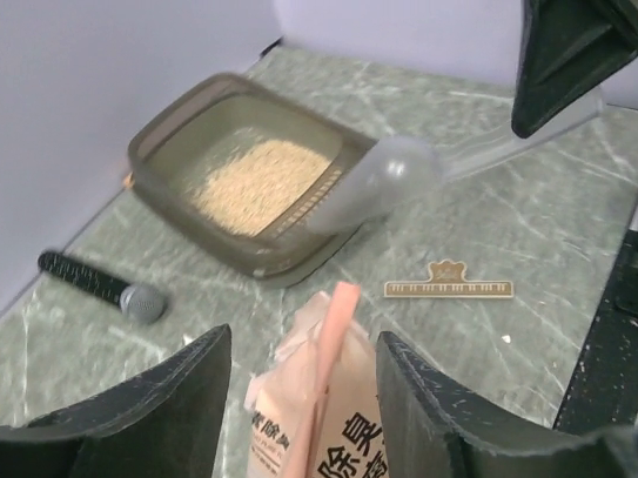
Would the hand remain short of the box seen at (226, 233) following a 16 centimeters forward move along its axis? Yes or no?
yes
how far left or right do the fingers have to go to be in line with the box seen at (226, 233)
(Unit: cm)
11.4 to the left
